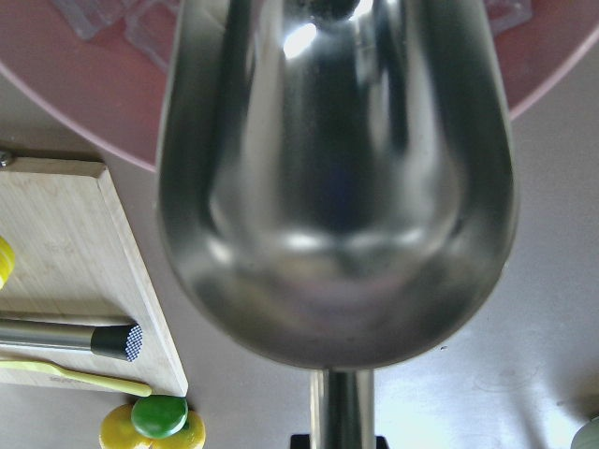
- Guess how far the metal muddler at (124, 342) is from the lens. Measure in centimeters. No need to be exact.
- Its depth is about 37 cm.
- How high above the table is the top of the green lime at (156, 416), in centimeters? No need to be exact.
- It reaches 5 cm.
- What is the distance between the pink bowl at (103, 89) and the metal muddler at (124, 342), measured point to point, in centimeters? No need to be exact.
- ~28 cm
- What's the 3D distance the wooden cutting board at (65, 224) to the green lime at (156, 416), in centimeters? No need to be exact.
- Roughly 29 cm in a straight line.
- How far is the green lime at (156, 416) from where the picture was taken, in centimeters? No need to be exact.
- Close to 50 cm.
